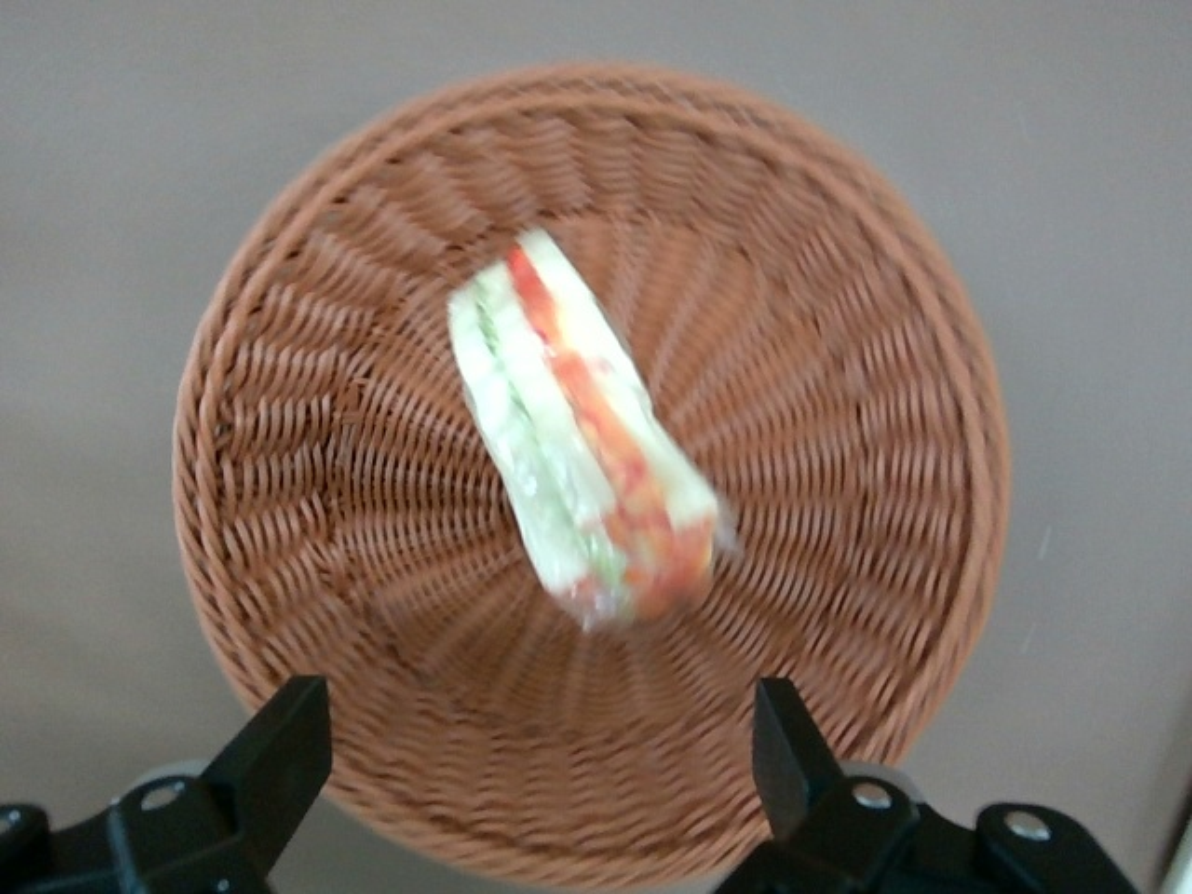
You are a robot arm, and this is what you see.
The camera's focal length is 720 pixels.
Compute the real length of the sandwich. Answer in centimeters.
~11.1 cm
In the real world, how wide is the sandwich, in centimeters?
~4.6 cm
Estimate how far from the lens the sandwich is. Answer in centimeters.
~18.2 cm
